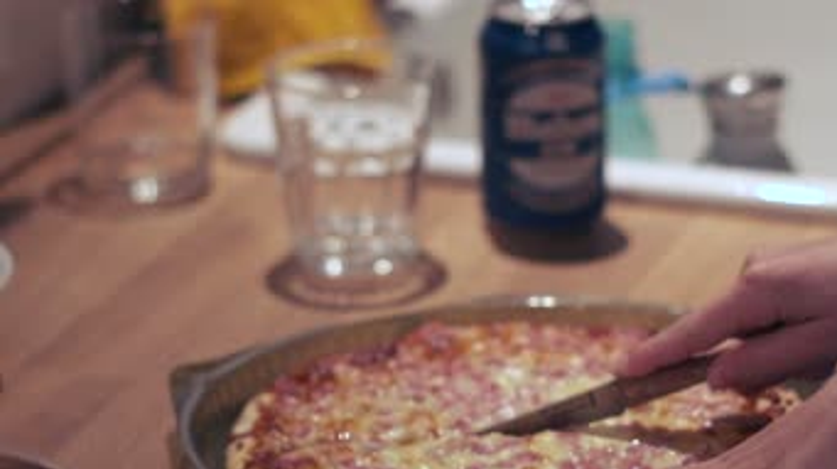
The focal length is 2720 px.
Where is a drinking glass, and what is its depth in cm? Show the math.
Position in the image: (352, 168)
Edges: (344, 40), (359, 303)
Apparent size = √((359 − 344)² + (303 − 40)²) = 263 px
Actual size ≈ 13.6 cm
Depth = focal length × actual size / apparent size = 2720 × 13.6 / 263 = 140.7 cm
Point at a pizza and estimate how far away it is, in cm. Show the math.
Position in the image: (433, 448)
Edges: (227, 457), (796, 399)
Apparent size = √((796 − 227)² + (457 − 399)²) = 572 px
Actual size ≈ 24.8 cm
Depth = focal length × actual size / apparent size = 2720 × 24.8 / 572 = 117.9 cm
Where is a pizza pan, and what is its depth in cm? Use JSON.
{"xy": [288, 354], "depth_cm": 125.0}
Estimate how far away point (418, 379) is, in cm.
123.3
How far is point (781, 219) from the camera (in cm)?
142.7
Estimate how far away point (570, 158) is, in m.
1.392
